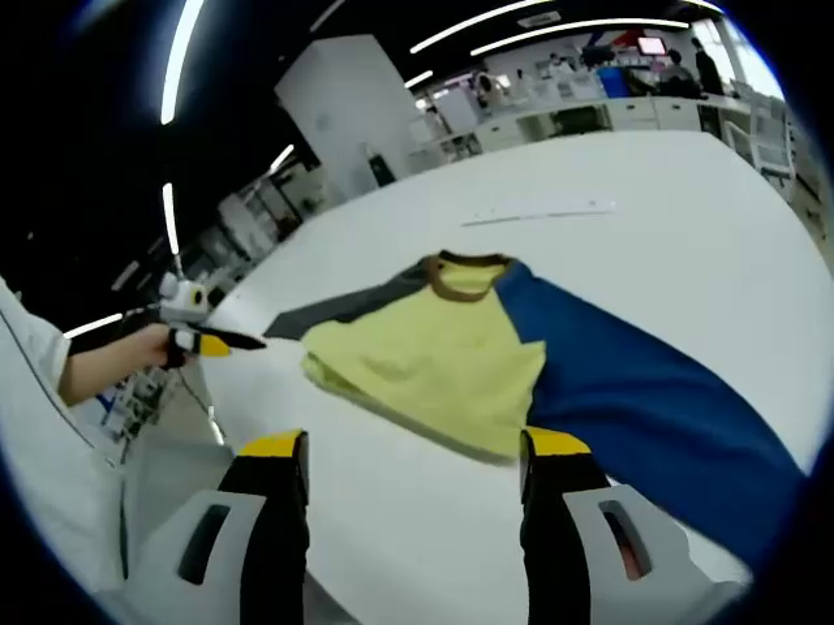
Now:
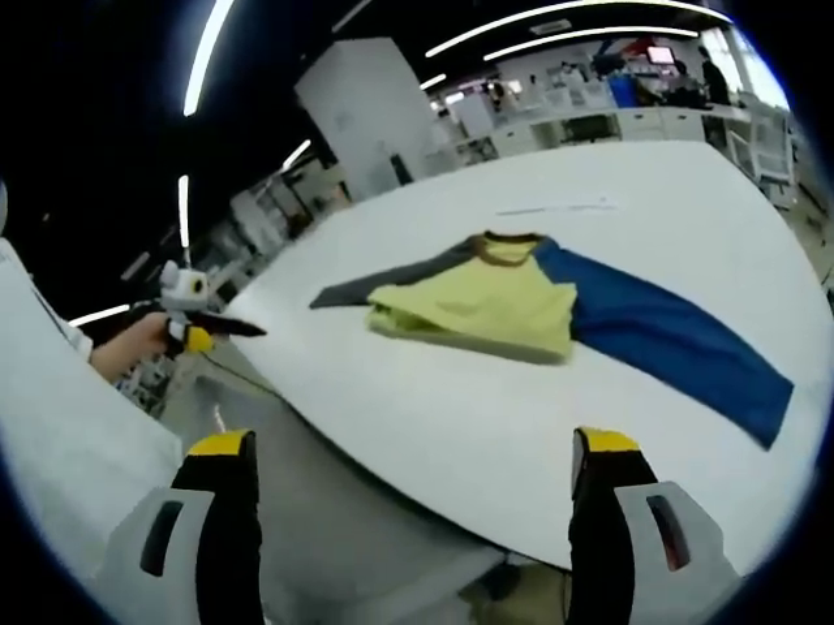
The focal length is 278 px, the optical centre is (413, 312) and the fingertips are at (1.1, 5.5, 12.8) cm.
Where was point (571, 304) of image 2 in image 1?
[535, 377]
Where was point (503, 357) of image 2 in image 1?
[443, 445]
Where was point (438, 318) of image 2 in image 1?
[362, 381]
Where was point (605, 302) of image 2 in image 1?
[586, 368]
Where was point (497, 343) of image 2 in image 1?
[429, 426]
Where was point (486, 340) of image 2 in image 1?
[419, 421]
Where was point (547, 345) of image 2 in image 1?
[493, 443]
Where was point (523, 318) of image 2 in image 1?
[468, 393]
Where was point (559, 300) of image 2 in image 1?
[520, 370]
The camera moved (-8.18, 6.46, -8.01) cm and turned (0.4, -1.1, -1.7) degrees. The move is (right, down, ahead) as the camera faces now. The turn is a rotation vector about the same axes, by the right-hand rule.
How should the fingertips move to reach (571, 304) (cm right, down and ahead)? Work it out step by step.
In image 1: (535, 377)
Lens distortion: too large to triangulate
Depth by eye ≈ 27.4 cm
Right of the camera ≈ 17.7 cm
Down from the camera ≈ -0.9 cm
Offset = (right, down, depth) - fingertips = (17.7, -0.9, 27.4) - (1.1, 5.5, 12.8) = (16.6, -6.4, 14.6) cm
Is that point where the fingertips would close? no
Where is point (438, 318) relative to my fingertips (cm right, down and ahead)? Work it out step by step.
In image 1: (362, 381)
Lens distortion: small
Corrected for the turn = (362, 381) rotated by (-0.4, 1.1, 1.7) degrees = (365, 381)
Parallax in x = 365 - 438 = -73 px
Pixels from centre = 365 - 413 = -48 px
Depth = (focal length · move right - pixels from centre · move ahead) / parallax = (278 · (-8.18) - (-48) · (-8.01)) / (-73) = (-2274.04 - 384.48) / (-73) = -2658.52 / (-73) = 36.4 cm
Right of the camera = (x - centre x) · depth / focal length = (438 - 413) · 36.4 / 278 = 3.3 cm
Down from the camera = (y - centre y) · depth / focal length = (318 - 312) · 36.4 / 278 = 0.8 cm
Offset = (right, down, depth) - fingertips = (3.3, 0.8, 36.4) - (1.1, 5.5, 12.8) = (2.2, -4.7, 23.6) cm
Is that point where the fingertips would close? no
